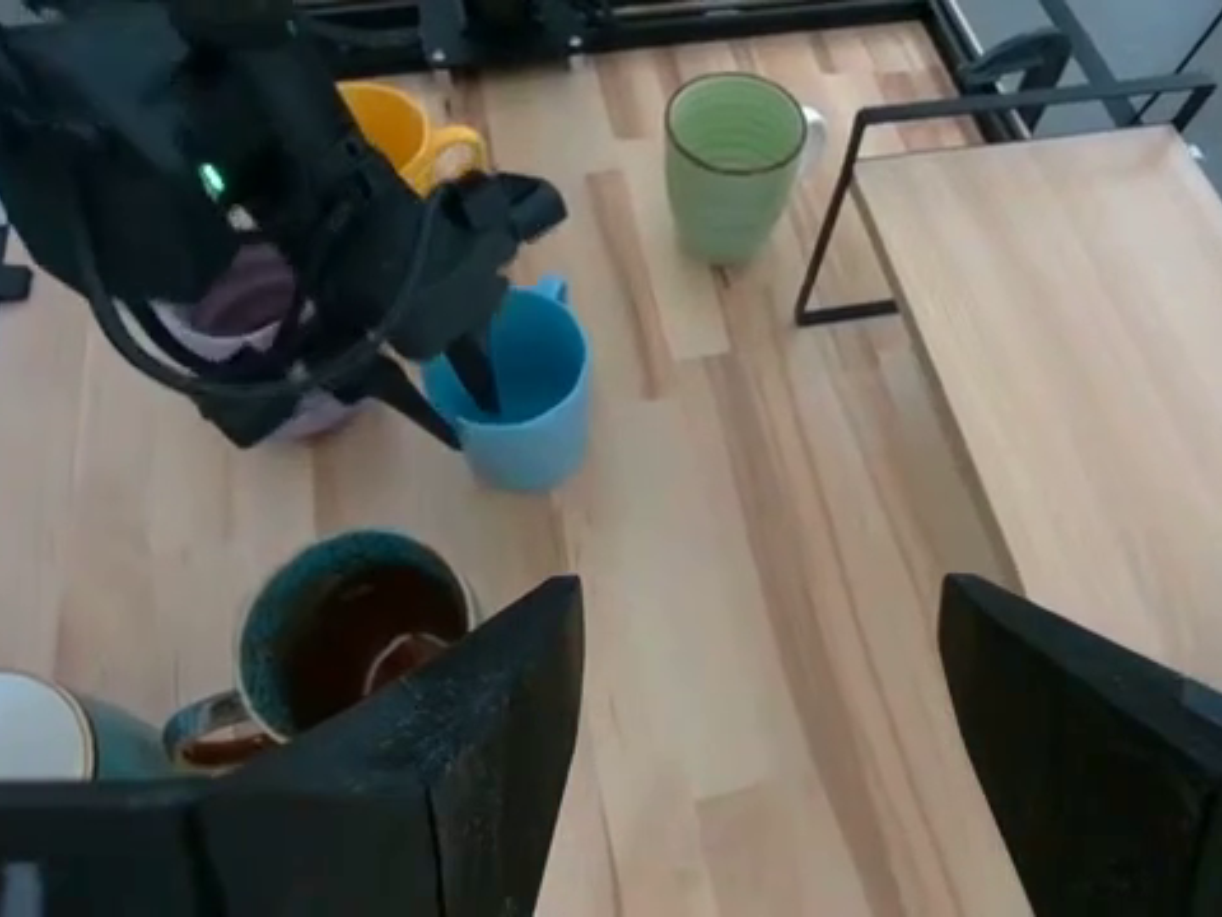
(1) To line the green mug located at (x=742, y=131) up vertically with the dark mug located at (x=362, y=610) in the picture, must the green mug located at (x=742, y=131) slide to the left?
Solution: Yes.
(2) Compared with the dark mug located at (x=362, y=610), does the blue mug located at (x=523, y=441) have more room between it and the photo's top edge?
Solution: No.
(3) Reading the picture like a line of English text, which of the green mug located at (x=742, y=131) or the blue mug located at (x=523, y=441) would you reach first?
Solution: The blue mug.
